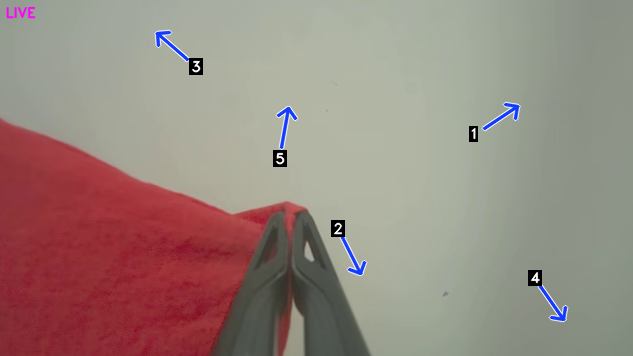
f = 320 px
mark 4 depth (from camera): 304 mm
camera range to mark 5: 308 mm
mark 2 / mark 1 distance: 232 mm
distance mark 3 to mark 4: 470 mm
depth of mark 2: 330 mm
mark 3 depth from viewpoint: 290 mm
